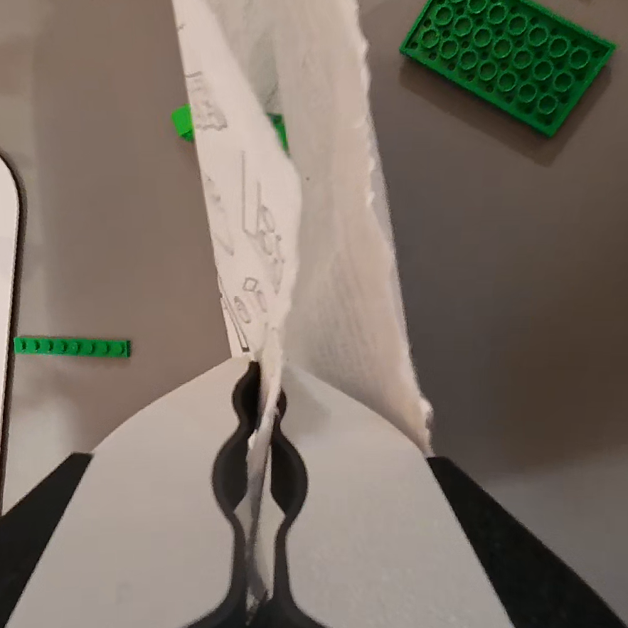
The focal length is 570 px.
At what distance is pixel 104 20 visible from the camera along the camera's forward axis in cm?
26.6

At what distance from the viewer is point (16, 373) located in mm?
281

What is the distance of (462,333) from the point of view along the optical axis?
0.24 m

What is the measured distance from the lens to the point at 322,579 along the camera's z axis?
70 millimetres

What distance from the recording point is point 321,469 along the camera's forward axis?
0.09 metres
